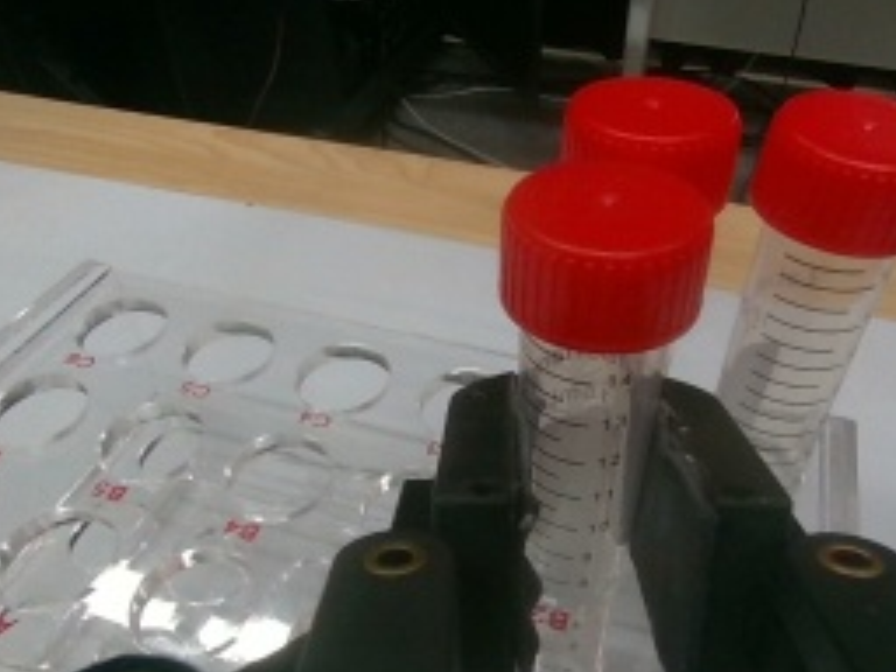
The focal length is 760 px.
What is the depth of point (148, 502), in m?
0.12
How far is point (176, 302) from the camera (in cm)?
15.5
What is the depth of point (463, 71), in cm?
194.2
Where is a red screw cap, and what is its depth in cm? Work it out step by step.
Pixel: (610, 222)
Endpoints: (502, 257), (708, 257)
Apparent size = 708 - 502 = 206 px
Actual size ~ 1.6 cm
Depth = focal length * actual size / apparent size = 760 * 1.6 / 206 = 5.9 cm
